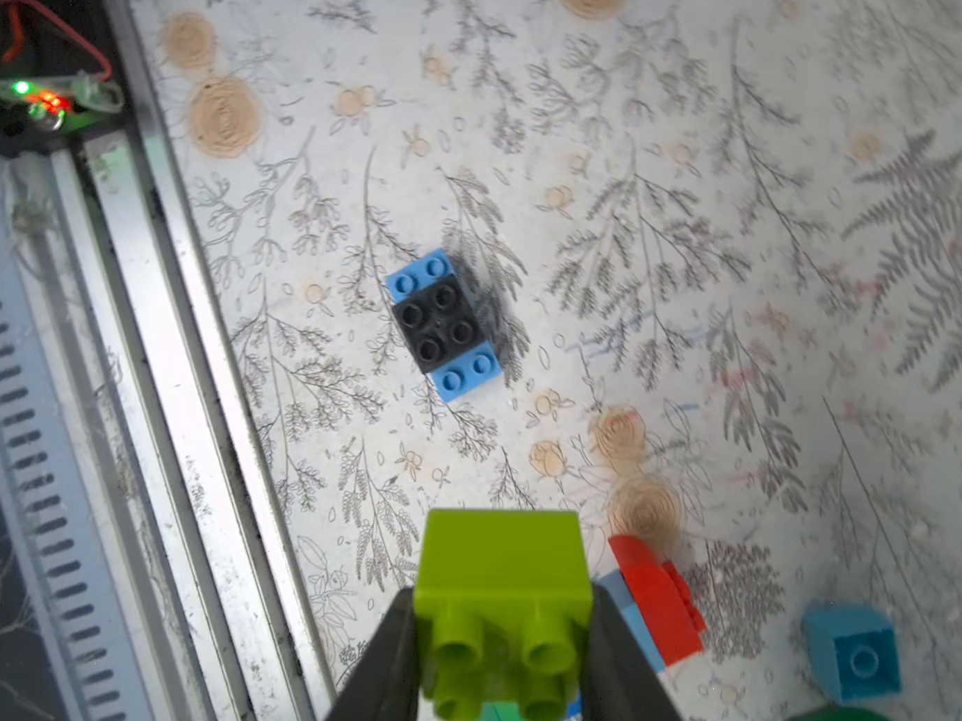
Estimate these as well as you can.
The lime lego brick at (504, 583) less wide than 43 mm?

yep

